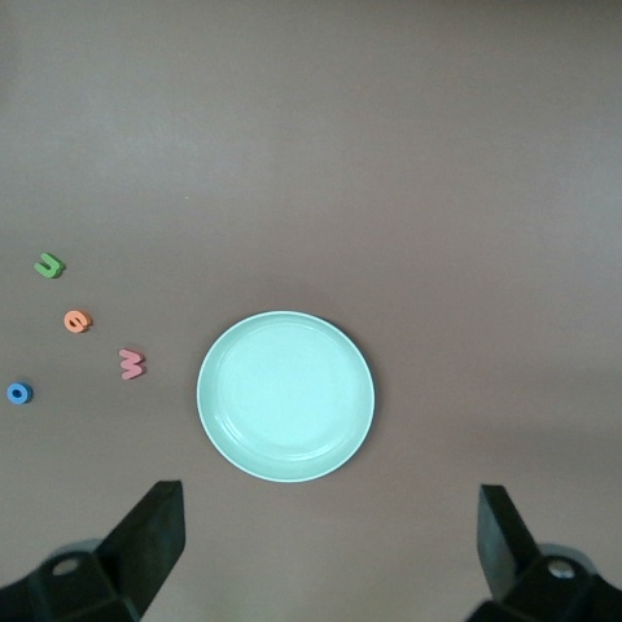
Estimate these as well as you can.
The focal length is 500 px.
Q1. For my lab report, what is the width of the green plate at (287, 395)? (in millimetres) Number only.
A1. 200

